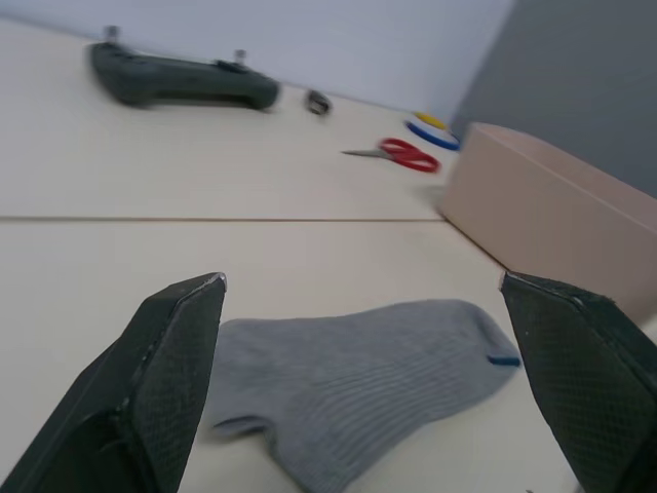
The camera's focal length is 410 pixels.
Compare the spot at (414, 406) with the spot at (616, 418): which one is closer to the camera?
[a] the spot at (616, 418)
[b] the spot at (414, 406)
a
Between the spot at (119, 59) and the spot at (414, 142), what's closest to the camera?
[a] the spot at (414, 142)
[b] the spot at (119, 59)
b
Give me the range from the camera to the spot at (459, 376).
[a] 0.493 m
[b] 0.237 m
b
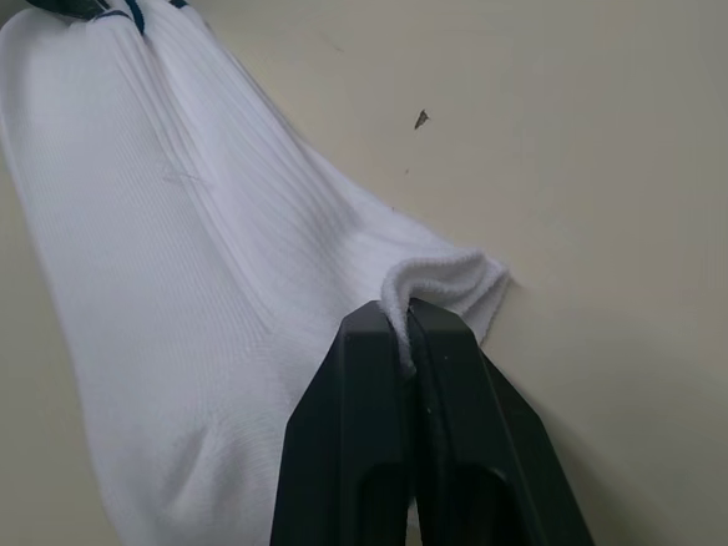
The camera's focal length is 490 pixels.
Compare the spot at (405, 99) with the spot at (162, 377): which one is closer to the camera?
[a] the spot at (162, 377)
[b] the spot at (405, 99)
a
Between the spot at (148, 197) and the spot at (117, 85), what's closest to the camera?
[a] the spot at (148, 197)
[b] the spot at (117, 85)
a
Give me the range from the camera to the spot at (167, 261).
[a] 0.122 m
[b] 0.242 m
a
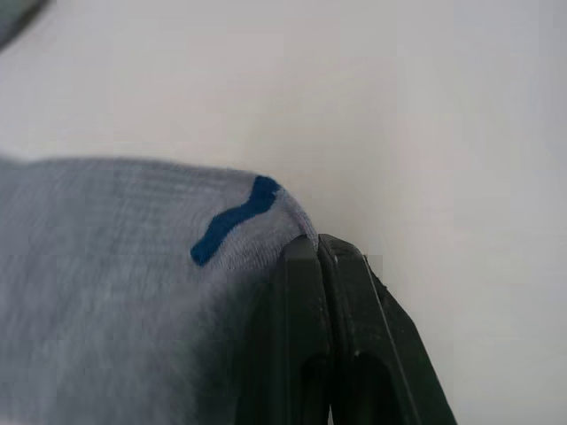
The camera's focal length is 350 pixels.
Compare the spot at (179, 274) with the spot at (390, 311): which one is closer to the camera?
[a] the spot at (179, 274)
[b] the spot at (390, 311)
b
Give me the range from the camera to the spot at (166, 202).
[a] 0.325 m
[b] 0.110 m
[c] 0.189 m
b
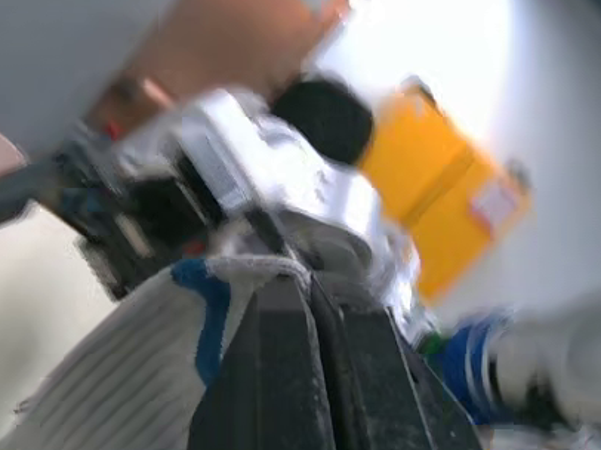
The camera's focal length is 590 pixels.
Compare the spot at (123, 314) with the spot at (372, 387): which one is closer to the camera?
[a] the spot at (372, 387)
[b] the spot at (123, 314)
a
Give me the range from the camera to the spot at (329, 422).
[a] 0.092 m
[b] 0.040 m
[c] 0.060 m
c
